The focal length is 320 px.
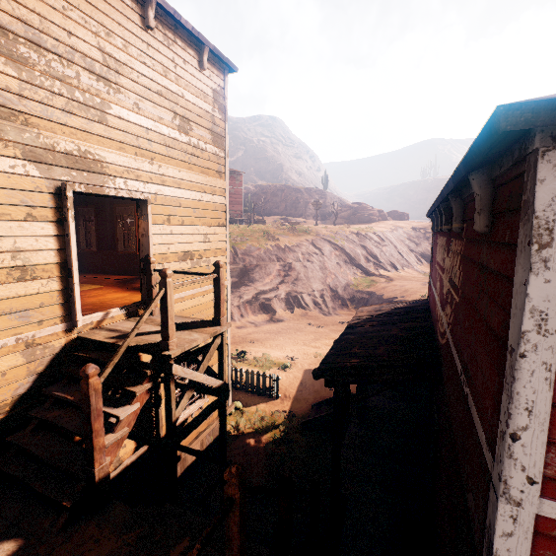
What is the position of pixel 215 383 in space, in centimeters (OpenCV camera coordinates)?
(-111, 187, 557)

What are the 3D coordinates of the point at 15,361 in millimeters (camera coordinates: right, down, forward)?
(-3759, 1189, 4439)

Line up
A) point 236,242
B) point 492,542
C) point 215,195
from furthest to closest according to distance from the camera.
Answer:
point 236,242, point 215,195, point 492,542

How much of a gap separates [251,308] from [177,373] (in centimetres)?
1968

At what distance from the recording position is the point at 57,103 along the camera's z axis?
15.4 feet

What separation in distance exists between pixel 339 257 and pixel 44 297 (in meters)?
27.8

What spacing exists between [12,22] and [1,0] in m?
0.23

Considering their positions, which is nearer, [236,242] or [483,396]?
[483,396]

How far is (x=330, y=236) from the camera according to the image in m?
33.8

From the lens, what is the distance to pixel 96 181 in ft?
17.6

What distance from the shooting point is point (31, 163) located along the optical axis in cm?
443

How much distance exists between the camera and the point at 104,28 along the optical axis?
532 centimetres

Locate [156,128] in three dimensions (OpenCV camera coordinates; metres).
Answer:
(-2.58, -3.15, 6.53)

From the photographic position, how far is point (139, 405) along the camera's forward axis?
422 centimetres

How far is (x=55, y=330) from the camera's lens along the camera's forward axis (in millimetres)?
4919

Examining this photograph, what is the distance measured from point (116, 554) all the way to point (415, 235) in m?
47.4

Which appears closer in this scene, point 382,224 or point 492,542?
point 492,542

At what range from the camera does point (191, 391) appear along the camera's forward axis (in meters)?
5.12

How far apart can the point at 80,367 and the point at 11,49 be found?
14.9 ft

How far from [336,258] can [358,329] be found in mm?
22052

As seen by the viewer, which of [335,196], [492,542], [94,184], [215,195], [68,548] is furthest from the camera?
[335,196]

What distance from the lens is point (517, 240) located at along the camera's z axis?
75.8 inches

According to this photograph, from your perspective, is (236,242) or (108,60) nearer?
(108,60)
